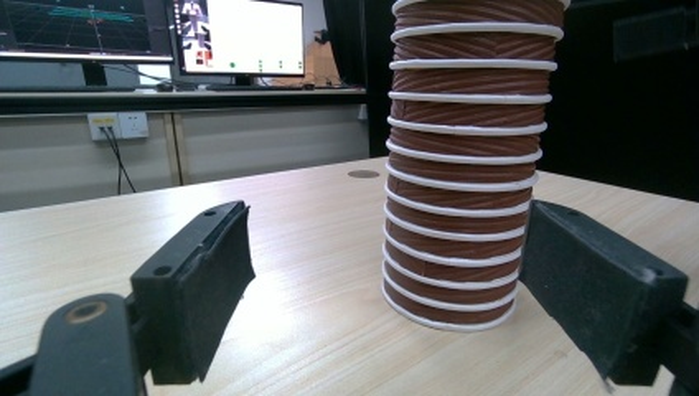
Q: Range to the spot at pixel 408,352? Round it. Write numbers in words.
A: Nineteen centimetres.
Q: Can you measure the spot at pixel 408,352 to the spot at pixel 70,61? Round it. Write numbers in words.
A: One hundred seventy-nine centimetres.
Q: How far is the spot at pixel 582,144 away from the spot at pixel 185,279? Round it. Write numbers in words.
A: Eighty-nine centimetres.
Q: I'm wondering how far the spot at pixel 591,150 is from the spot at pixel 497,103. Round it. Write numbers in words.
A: Seventy-four centimetres.
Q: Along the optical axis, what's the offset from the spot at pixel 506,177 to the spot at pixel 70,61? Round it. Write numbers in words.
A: One hundred twenty-three centimetres.
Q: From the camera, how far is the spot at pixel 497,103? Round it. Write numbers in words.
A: Sixteen centimetres.
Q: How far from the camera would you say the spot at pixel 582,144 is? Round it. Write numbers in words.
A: Seventy-seven centimetres.
